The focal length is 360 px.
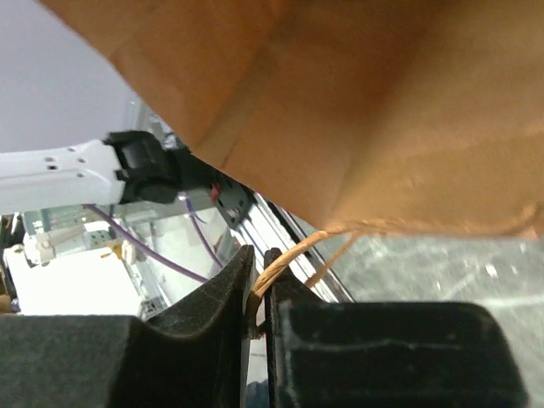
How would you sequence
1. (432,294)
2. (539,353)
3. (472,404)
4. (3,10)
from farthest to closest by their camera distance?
(3,10)
(432,294)
(539,353)
(472,404)

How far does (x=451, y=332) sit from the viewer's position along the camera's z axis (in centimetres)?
3.2

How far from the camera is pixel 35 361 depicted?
31 millimetres

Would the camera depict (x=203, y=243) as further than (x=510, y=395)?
Yes

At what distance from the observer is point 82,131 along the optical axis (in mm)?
713

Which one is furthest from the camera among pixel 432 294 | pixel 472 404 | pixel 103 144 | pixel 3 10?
pixel 3 10

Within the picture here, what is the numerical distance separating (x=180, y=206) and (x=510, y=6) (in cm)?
54.1

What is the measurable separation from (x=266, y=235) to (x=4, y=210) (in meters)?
0.29

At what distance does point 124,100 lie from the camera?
0.71 metres

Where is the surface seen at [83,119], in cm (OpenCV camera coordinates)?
(-36.2, -16.2, 69.5)

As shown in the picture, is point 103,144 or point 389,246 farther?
point 103,144

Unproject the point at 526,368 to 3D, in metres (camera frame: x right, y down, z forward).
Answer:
(0.190, 0.123, 0.265)

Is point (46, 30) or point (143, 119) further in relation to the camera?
point (143, 119)

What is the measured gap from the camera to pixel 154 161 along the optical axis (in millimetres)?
444

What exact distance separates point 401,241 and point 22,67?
0.62 meters

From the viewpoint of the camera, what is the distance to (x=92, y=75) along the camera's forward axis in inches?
25.20

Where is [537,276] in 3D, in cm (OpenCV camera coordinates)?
(18.6, 5.1, 25.0)

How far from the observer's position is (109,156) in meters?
0.42

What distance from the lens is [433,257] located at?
0.31 metres

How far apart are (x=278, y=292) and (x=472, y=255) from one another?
246 millimetres

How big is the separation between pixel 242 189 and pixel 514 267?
32.0 centimetres

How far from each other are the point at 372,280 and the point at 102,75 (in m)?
0.58

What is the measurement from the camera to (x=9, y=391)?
0.096ft
